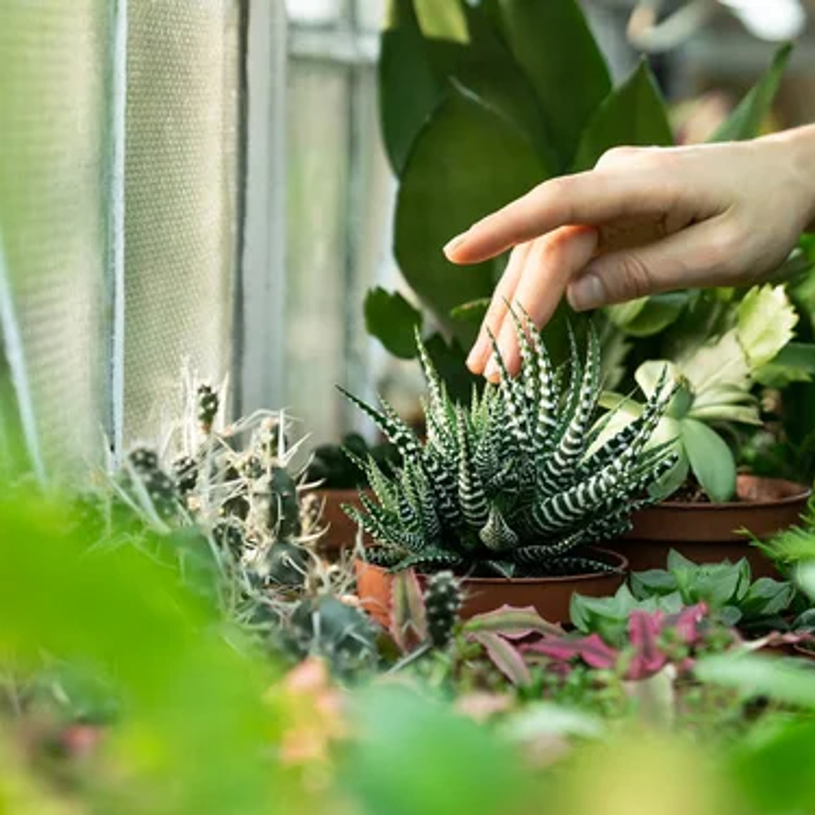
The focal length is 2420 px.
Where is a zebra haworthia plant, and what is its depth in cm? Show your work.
Pixel: (509, 470)
Edge pixels: (357, 518), (657, 422)
Size in pixels = √((657 - 357)² + (518 - 422)²) = 315 px
Real size ≈ 13.3 cm
Distance from the camera = focal length × real size / size in pixels = 2420 × 13.3 / 315 = 102.2 cm
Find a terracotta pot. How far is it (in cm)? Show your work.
Pixel: (500, 590)
Edge pixels: (359, 594), (620, 585)
Size in pixels = √((620 - 359)² + (594 - 585)²) = 261 px
Real size ≈ 10.8 cm
Distance from the camera = focal length × real size / size in pixels = 2420 × 10.8 / 261 = 100.1 cm
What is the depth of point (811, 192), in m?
1.205
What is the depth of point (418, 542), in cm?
101.8
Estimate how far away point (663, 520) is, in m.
1.115
